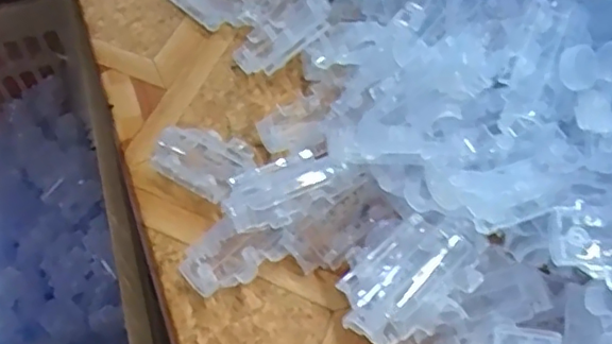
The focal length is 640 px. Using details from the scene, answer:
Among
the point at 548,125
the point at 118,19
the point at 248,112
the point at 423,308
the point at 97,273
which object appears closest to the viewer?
the point at 423,308

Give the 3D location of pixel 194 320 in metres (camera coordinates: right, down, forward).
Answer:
(-0.056, 0.075, 0.324)

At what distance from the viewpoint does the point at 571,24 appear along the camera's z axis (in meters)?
0.303

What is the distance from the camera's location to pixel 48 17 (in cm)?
90.4

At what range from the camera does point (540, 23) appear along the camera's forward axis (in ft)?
0.973

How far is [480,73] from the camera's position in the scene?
0.948 ft

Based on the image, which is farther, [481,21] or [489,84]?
[481,21]

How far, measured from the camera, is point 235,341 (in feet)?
1.040

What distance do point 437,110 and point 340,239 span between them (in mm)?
89

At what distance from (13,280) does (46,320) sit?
0.258 ft

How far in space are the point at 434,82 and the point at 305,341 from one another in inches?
5.50

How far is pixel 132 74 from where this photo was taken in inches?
16.67

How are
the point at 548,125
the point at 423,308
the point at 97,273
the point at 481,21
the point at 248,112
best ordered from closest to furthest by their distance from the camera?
the point at 423,308 < the point at 548,125 < the point at 481,21 < the point at 248,112 < the point at 97,273

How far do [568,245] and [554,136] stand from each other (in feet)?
0.186

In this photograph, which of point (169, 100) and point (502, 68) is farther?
point (169, 100)

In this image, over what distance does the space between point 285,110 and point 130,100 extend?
0.336 feet

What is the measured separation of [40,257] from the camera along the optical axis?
0.855 meters

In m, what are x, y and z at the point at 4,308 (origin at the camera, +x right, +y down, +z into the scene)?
(-0.388, 0.176, 0.824)

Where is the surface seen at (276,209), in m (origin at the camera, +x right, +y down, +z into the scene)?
(-0.015, 0.019, 0.329)

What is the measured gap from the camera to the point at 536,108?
11.46 inches

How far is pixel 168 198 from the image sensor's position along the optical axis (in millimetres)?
366

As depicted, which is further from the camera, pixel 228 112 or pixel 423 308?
pixel 228 112

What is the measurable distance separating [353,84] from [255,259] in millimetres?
110
